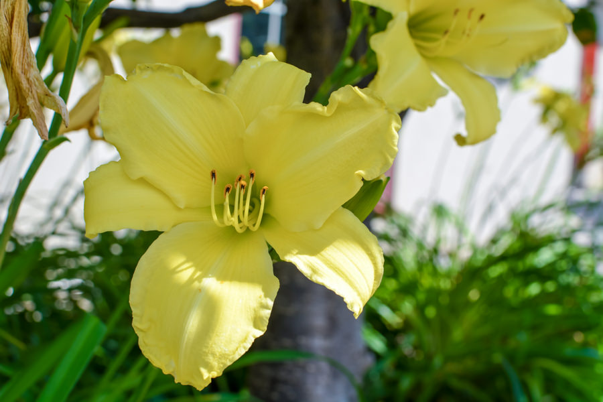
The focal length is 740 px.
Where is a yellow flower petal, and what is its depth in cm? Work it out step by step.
Pixel: (201, 299)
Edge pixels: (167, 372), (233, 230)
Size in pixels = sqrt((233 - 167)^2 + (372 - 230)^2) = 157 px
Real size ≈ 6.0 cm
Depth = focal length * real size / size in pixels = 740 * 6.0 / 157 = 28.3 cm
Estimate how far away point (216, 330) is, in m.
0.28
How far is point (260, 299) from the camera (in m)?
0.29
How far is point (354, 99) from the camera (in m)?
0.29
